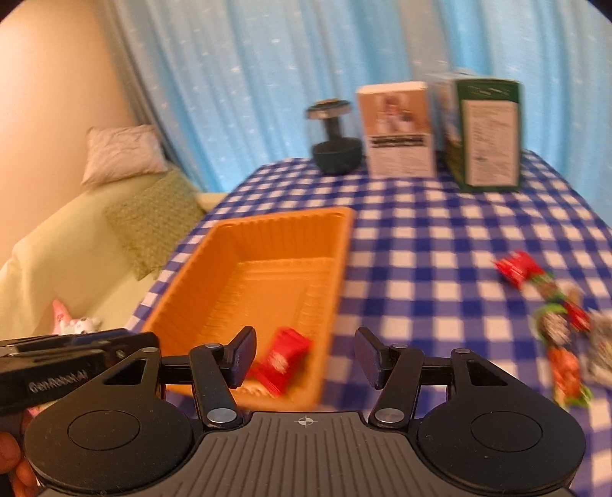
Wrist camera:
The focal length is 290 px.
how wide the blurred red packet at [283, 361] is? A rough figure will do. Roughly 3 centimeters.
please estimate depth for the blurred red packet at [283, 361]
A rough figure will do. It's roughly 26 centimeters from the lens.
